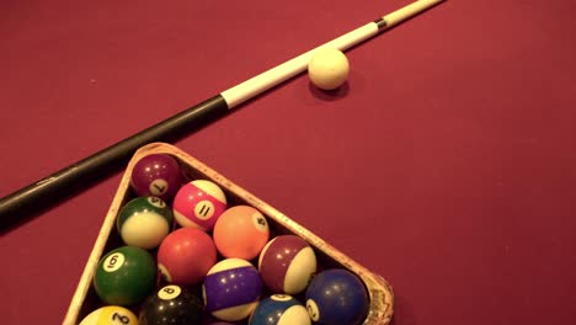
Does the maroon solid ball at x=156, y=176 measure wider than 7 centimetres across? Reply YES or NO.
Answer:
NO
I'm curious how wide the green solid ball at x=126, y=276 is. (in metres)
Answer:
0.054
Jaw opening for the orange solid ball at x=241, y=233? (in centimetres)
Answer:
5.6
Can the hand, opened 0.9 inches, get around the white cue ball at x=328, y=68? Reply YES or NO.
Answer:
NO
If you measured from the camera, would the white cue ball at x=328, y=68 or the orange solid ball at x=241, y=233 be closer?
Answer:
orange solid ball
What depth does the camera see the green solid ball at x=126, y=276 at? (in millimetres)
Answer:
578
